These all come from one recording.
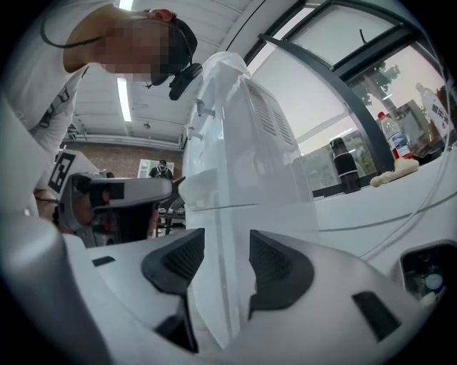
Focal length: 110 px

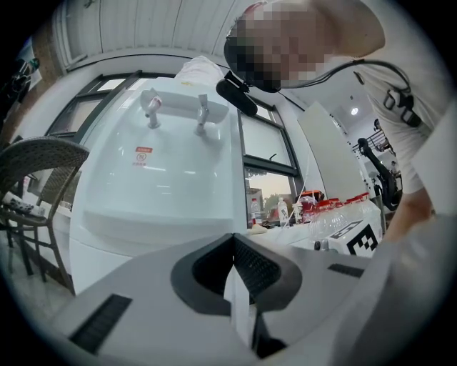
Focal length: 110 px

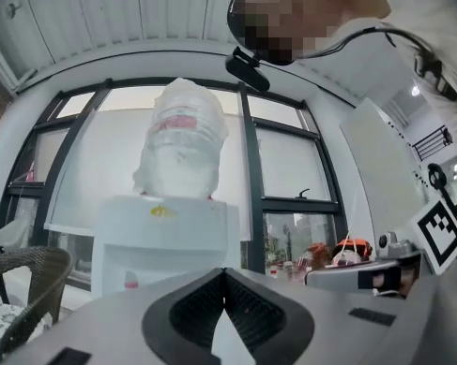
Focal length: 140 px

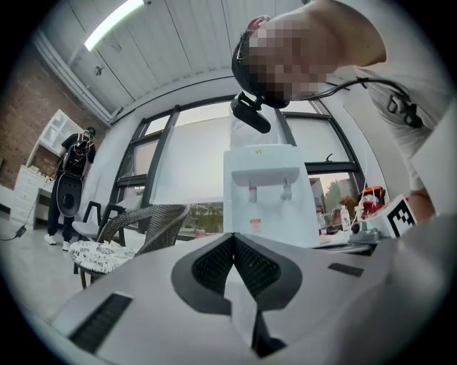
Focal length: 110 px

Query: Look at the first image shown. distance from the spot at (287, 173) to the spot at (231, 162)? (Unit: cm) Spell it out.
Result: Fifteen centimetres.
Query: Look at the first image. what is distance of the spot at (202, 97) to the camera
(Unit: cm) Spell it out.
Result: Twenty-nine centimetres.
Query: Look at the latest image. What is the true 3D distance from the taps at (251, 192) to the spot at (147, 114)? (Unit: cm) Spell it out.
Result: Two hundred seventy centimetres.
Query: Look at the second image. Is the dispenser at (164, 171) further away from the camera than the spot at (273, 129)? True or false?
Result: False.
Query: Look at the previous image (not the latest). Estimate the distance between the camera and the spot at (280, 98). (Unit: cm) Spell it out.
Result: One hundred seventy-four centimetres.
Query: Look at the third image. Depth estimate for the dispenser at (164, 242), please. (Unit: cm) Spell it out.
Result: Twenty-two centimetres.
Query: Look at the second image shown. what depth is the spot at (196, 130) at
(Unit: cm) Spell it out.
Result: Twenty-three centimetres.
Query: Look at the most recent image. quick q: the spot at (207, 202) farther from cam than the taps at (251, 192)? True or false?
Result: True.
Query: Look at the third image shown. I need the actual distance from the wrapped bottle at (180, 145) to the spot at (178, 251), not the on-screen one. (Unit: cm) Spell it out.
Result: Twenty-seven centimetres.
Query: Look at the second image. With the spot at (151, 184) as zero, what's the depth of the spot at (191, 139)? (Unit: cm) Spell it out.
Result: Six centimetres.
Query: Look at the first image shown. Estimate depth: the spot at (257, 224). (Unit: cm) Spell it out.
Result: Fourteen centimetres.
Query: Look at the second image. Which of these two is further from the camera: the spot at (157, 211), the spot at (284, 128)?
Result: The spot at (284, 128).
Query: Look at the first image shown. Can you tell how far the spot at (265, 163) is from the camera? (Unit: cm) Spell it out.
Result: Eighteen centimetres.
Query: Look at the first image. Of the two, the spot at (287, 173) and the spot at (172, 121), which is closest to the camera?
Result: The spot at (287, 173).
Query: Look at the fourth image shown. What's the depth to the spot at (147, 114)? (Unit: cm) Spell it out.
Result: One hundred seventy-one centimetres.
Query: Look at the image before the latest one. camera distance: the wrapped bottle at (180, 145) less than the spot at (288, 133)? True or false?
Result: True.
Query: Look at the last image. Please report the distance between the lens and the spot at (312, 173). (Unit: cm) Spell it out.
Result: Ninety-six centimetres.
